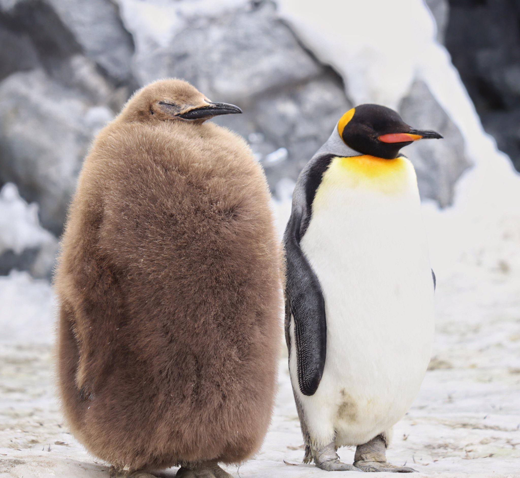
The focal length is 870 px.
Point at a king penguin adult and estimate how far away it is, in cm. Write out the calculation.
Position in the image: (356, 289)
Endpoints: (349, 468), (364, 104)
Apparent size = √((364 - 349)² + (468 - 104)²) = 364 px
Physical size ≈ 83.0 cm
Depth = focal length · physical size / apparent size = 870 · 83.0 / 364 = 198.4 cm
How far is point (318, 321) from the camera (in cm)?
195.3
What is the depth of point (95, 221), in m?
1.682
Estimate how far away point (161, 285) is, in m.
1.648
